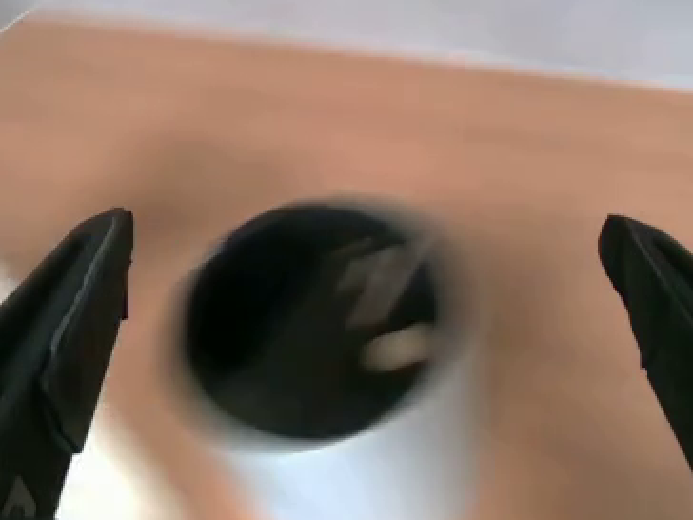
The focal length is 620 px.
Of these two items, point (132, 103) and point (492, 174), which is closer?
point (492, 174)

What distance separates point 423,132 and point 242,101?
0.836ft

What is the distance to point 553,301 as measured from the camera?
50.5cm

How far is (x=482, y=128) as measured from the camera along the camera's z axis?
0.665 metres

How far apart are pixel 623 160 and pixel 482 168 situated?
0.423ft

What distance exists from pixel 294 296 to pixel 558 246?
1.017 feet

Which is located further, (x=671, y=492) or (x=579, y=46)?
(x=579, y=46)

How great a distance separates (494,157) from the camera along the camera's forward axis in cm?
63.3

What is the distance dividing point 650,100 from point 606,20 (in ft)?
0.314

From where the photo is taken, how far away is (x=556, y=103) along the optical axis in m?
0.670

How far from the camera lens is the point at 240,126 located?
759mm

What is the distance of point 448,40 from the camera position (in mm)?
713

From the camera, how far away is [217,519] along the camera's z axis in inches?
17.24

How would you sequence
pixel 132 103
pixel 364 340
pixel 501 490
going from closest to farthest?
pixel 364 340
pixel 501 490
pixel 132 103

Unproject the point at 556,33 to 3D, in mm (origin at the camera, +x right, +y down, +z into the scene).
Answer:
(216, -234, 647)

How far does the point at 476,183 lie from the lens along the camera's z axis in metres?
0.610

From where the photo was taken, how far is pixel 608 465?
1.356 feet

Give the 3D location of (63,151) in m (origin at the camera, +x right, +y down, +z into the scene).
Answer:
(-0.375, -0.144, 0.812)

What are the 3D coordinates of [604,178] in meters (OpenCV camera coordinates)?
(0.237, -0.076, 0.583)

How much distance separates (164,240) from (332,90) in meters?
0.288

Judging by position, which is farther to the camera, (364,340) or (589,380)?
(589,380)

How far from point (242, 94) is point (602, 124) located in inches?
17.21

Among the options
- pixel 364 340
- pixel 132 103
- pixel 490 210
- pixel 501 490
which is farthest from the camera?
pixel 132 103
